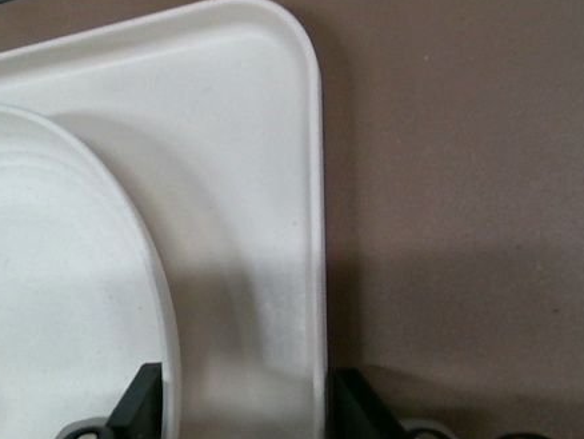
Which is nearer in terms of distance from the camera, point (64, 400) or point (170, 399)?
point (170, 399)

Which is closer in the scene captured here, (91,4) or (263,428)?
(263,428)

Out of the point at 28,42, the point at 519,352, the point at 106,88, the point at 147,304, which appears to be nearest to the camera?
the point at 519,352

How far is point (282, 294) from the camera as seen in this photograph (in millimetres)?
163

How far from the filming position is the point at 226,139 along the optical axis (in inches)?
6.97

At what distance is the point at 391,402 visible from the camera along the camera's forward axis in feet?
0.496

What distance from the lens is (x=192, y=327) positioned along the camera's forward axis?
17.3 centimetres

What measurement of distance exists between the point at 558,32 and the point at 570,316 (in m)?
0.080

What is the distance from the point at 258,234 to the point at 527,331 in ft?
0.275

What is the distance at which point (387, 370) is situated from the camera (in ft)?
0.501

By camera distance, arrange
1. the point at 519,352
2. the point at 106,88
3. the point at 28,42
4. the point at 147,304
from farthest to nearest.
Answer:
the point at 28,42 > the point at 106,88 > the point at 147,304 > the point at 519,352

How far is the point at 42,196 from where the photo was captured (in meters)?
0.198

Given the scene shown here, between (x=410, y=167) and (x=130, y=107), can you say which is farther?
(x=130, y=107)

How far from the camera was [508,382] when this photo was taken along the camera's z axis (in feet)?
0.463

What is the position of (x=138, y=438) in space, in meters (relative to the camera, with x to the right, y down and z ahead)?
(-0.038, 0.054, 0.128)

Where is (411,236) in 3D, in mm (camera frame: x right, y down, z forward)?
(36, 5, 155)

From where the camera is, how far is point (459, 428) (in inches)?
5.66

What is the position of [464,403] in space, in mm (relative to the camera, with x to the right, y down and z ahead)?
(48, 51, 144)

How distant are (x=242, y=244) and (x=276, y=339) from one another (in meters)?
0.032

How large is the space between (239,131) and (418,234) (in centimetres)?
6.9

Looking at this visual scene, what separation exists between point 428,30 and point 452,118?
0.099 feet

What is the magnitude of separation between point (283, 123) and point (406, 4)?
55 millimetres

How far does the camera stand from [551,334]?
139 mm
